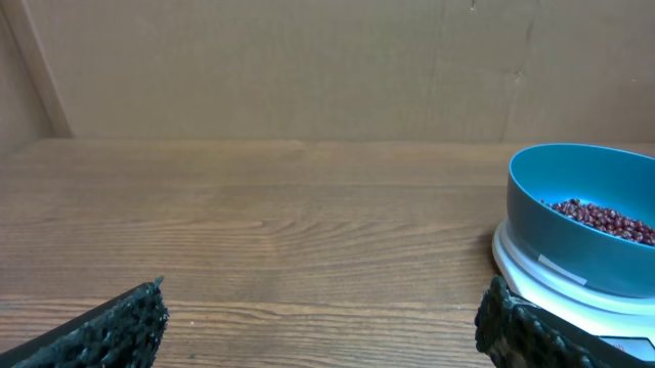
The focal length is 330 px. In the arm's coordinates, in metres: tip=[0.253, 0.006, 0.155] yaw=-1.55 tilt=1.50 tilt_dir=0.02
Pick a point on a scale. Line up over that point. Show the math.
Scale: pixel (615, 317)
Going straight down, the gripper lands: below the picture
Error right in the picture ≈ 0.224 m
Error up in the picture ≈ 0.105 m
Picture right, in the arm's axes = (cos(yaw), sin(yaw)) = (cos(-1.55), sin(-1.55)) = (0.021, -1.000)
Picture up, in the arm's axes = (-sin(yaw), cos(yaw)) = (1.000, 0.021)
Move = error right × picture right + error up × picture up = 0.224 × (0.021, -1.000) + 0.105 × (1.000, 0.021) = (0.110, -0.222) m
Target = tip + move = (0.253, 0.006) + (0.110, -0.222) = (0.363, -0.216) m
Length of the move = √(0.110² + (-0.222)²) = 0.248 m
Lined up before the move (within 0.02 m)? 0.248 ≥ 0.02, so no
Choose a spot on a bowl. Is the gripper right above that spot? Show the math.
Bowl: pixel (604, 175)
Going straight down, the gripper lands: below the picture
Error right in the picture ≈ 0.283 m
Error up in the picture ≈ 0.233 m
Picture right, in the arm's axes = (cos(yaw), sin(yaw)) = (cos(-1.55), sin(-1.55)) = (0.021, -1.000)
Picture up, in the arm's axes = (-sin(yaw), cos(yaw)) = (1.000, 0.021)
Move = error right × picture right + error up × picture up = 0.283 × (0.021, -1.000) + 0.233 × (1.000, 0.021) = (0.239, -0.278) m
Target = tip + move = (0.253, 0.006) + (0.239, -0.278) = (0.492, -0.272) m
Length of the move = √(0.239² + (-0.278)²) = 0.367 m
Lined up (within 0.02 m)? 0.367 ≥ 0.02, so no
